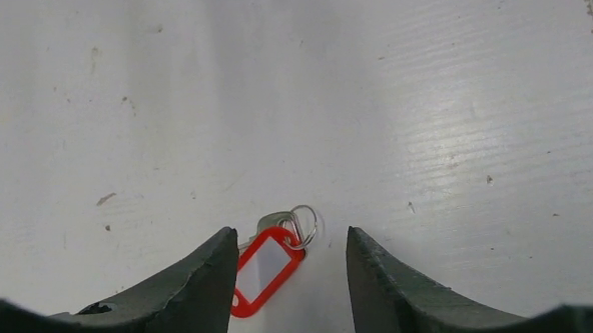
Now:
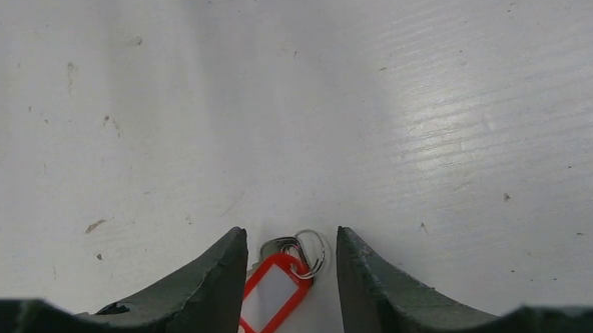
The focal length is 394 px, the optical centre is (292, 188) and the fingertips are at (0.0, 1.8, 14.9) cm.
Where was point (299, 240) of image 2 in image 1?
[294, 215]
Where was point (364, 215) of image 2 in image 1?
[357, 193]
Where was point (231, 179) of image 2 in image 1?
[235, 158]
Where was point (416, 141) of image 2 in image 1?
[409, 126]
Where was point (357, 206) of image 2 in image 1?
[350, 184]
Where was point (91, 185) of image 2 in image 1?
[105, 160]
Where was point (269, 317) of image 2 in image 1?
[264, 286]
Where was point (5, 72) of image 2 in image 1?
[35, 54]
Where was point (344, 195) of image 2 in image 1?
[338, 174]
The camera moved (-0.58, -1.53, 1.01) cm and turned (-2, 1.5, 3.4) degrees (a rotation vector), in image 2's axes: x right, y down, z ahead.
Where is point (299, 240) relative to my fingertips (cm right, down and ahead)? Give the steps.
In image 1: (294, 215)
Lens distortion: small
Without the rotation = (294, 215) rotated by (2, -1.5, -3.4) degrees = (285, 201)
Parallax in y = 201 - 240 = -39 px
Pixels from centre = 201 - 188 = 13 px
Depth = (focal length * move down - pixels from centre * move ahead) / parallax = (394 * (-1.53) - 13 * 1.01) / (-39) = (-602.82 - 13.13) / (-39) = -615.95 / (-39) = 15.8 cm
Right of the camera = (x - centre x) * depth / focal length = (299 - 292) * 15.8 / 394 = 0.3 cm
Down from the camera = (y - centre y) * depth / focal length = (240 - 188) * 15.8 / 394 = 2.1 cm
From the fingertips = (right, down, depth) - fingertips = (0.3, 2.1, 15.8) - (0.0, 1.8, 14.9) = (0.3, 0.3, 0.9) cm
Between the fingers? yes
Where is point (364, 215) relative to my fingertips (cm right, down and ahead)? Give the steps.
In image 1: (357, 193)
Lens distortion: small
Without the rotation = (357, 193) rotated by (2, -1.5, -3.4) degrees = (346, 176)
Parallax in y = 176 - 215 = -39 px
Pixels from centre = 176 - 188 = -12 px
Depth = (focal length * move down - pixels from centre * move ahead) / parallax = (394 * (-1.53) - (-12) * 1.01) / (-39) = (-602.82 - (-12.12)) / (-39) = -590.7 / (-39) = 15.1 cm
Right of the camera = (x - centre x) * depth / focal length = (364 - 292) * 15.1 / 394 = 2.8 cm
Down from the camera = (y - centre y) * depth / focal length = (215 - 188) * 15.1 / 394 = 1.0 cm
From the fingertips = (right, down, depth) - fingertips = (2.8, 1.0, 15.1) - (0.0, 1.8, 14.9) = (2.8, -0.8, 0.2) cm
Between the fingers? maybe
